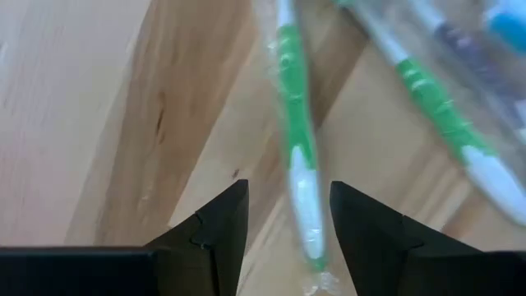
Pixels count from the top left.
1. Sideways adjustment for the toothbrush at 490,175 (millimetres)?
Right 107 mm.
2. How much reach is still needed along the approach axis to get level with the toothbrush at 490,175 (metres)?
0.028 m.
